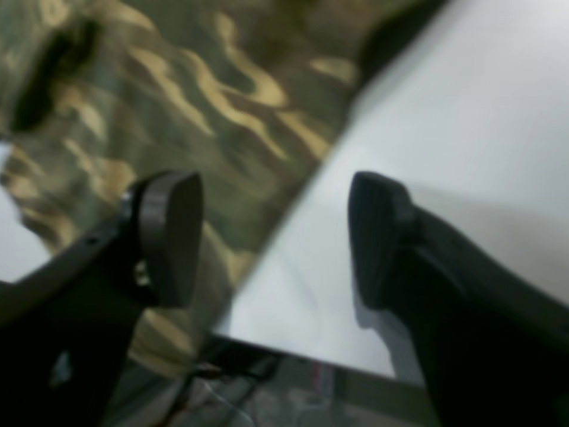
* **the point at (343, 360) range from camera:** 5.0 inches
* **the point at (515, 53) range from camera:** 3.7 inches
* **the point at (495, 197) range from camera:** 3.9 inches
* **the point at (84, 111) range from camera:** 7.1 inches
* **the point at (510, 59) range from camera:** 3.8 inches
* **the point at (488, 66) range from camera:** 3.8 inches
